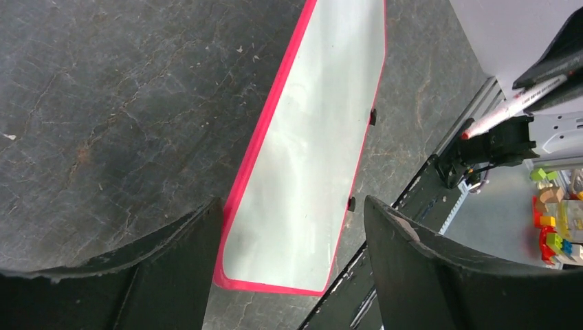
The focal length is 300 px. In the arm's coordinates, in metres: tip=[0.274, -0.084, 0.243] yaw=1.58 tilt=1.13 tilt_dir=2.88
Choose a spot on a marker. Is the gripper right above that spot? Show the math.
Marker: pixel (523, 100)
Spot straight below the gripper: (264, 206)
Offset right in the image: about 0.132 m
Offset up in the image: about 0.062 m
Image right, in the arm's axes = (cos(yaw), sin(yaw)) = (cos(1.58), sin(1.58)) = (-0.009, 1.000)
Image up, in the arm's axes = (-sin(yaw), cos(yaw)) = (-1.000, -0.009)
Move = offset right * image right + offset up * image up = 0.132 * (-0.009, 1.000) + 0.062 * (-1.000, -0.009) = (-0.063, 0.131) m
Target = tip + move = (0.274, -0.084) + (-0.063, 0.131) = (0.211, 0.047) m
Length of the move = sqrt((-0.063)^2 + 0.131^2) = 0.145 m
Lined up (within 0.02 m)? 0.145 >= 0.02, so no
